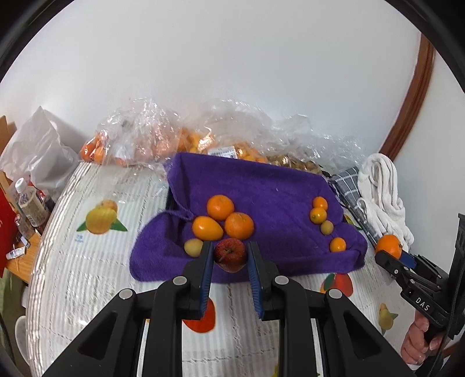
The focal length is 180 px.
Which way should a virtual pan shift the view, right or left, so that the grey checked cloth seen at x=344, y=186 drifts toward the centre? right
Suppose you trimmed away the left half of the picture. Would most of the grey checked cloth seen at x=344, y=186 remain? yes
